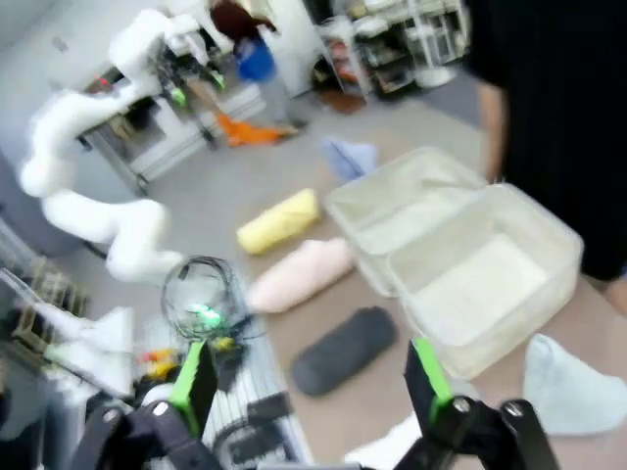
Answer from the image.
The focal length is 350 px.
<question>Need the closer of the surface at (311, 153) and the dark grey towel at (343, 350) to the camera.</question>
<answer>the dark grey towel at (343, 350)</answer>
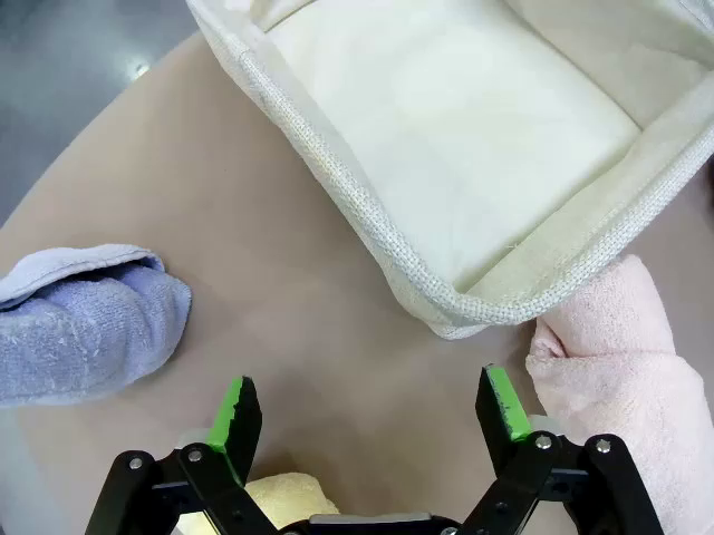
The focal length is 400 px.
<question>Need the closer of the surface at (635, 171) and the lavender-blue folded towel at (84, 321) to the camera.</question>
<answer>the surface at (635, 171)</answer>
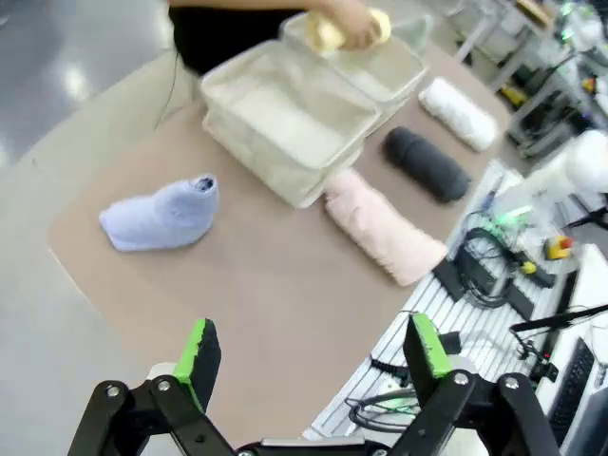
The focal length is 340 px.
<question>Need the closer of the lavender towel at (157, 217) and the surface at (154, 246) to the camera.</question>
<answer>the lavender towel at (157, 217)</answer>
